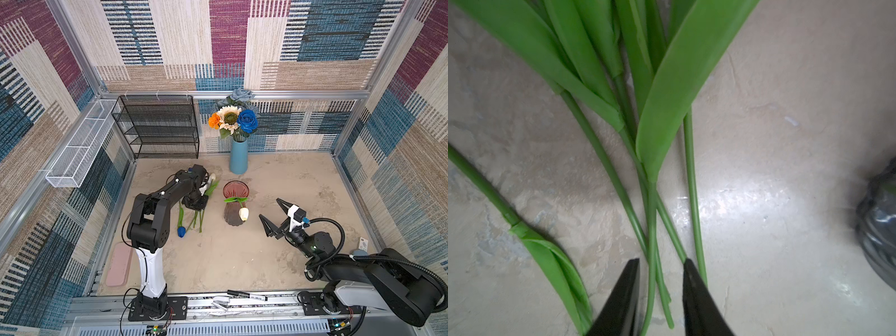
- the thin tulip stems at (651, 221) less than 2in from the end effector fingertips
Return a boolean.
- True
